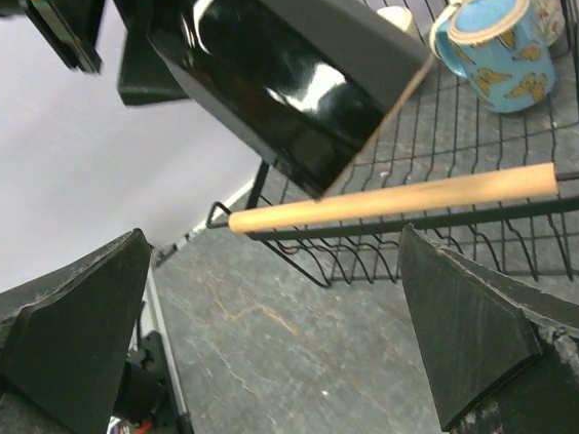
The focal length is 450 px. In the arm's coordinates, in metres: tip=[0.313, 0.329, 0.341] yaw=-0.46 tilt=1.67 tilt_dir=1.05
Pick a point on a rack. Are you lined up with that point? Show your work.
Rack: at (531, 238)
Spot straight below the gripper: below the image
Error right in the image: about 0.100 m
Error up in the image: about 0.172 m
Image right, in the arm's axes = (cos(yaw), sin(yaw)) = (cos(-0.46), sin(-0.46)) = (0.896, -0.444)
Image up, in the arm's axes = (-sin(yaw), cos(yaw)) = (0.444, 0.896)
Move = error right * image right + error up * image up = 0.100 * (0.896, -0.444) + 0.172 * (0.444, 0.896) = (0.166, 0.110) m
Goal = tip + move = (0.313, 0.329) + (0.166, 0.110) = (0.479, 0.439) m
Length of the move = sqrt(0.166^2 + 0.110^2) = 0.199 m
Lined up (within 0.02 m)? 0.199 >= 0.02, so no
